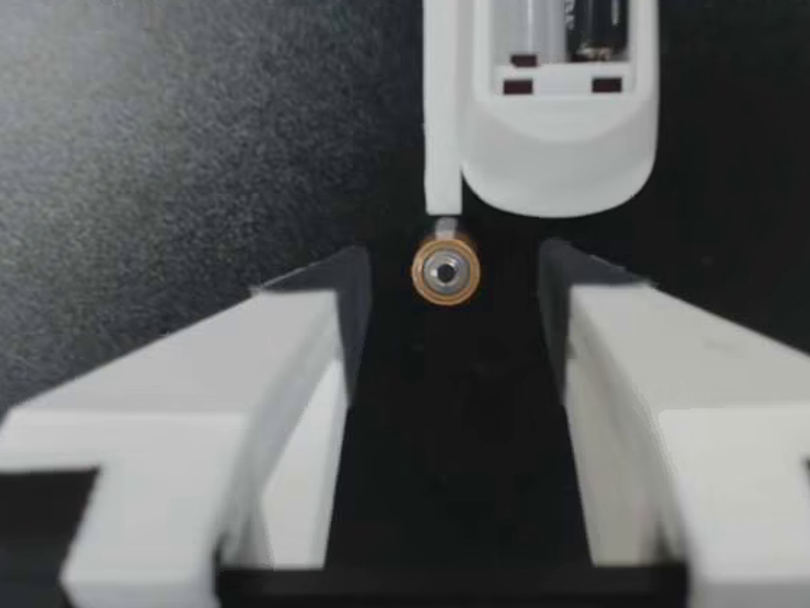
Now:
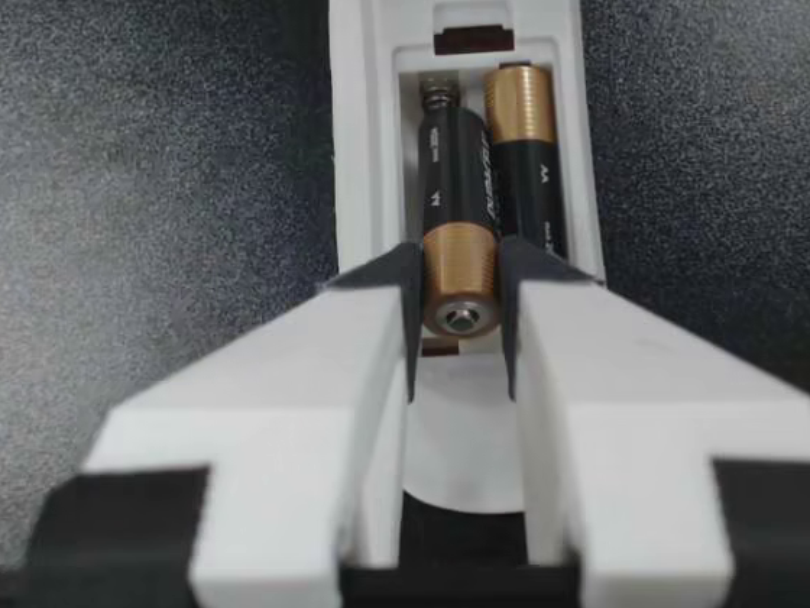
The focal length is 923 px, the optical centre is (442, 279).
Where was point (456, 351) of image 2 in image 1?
[531, 88]
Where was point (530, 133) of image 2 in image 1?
out of view
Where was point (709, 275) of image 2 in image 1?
[745, 21]
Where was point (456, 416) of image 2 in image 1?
[527, 141]
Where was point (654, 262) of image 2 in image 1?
[699, 7]
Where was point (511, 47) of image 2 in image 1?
out of view
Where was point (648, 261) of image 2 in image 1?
[695, 5]
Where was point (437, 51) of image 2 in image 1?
out of view
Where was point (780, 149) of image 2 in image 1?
out of view
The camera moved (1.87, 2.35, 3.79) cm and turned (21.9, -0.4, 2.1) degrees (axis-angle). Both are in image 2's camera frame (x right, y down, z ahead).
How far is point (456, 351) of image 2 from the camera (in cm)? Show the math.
In image 1: (531, 88)
Lens distortion: small
Corrected for the turn = (531, 88) rotated by (-21.9, 0.4, -2.1) degrees = (537, 442)
Parallax in y = 442 - 351 = 91 px
Pixels from centre = 442 - 279 = 163 px
Depth = (focal length · move down - pixels from centre · move ahead) / parallax = (923 · 2.35 - 163 · 3.79) / 91 = (2169.05 - 617.77) / 91 = 1551.28 / 91 = 17.0 cm
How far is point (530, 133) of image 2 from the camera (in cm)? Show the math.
In image 1: out of view, so can't triangulate
Depth ≈ 17.8 cm
